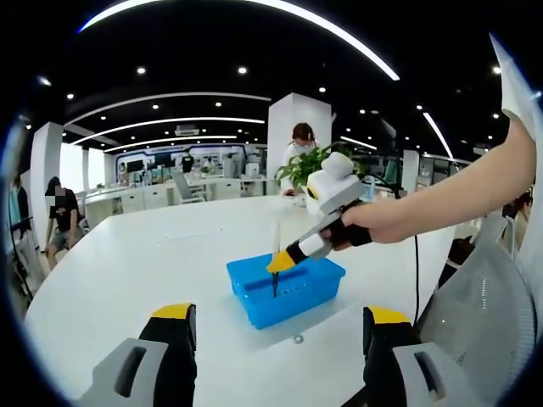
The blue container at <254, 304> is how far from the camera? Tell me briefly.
Approximately 8.0 inches.

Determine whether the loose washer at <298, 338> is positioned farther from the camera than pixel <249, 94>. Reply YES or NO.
NO

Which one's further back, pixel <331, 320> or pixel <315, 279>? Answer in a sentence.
Pixel <315, 279> is the farther one.

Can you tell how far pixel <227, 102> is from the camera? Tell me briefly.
Roughly 130.1 inches from the viewpoint.

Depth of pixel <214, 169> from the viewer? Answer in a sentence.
The depth is 180.9 inches.

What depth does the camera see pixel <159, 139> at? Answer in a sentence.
I'd say 152.5 inches.

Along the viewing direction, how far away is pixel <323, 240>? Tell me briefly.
9.1 inches.

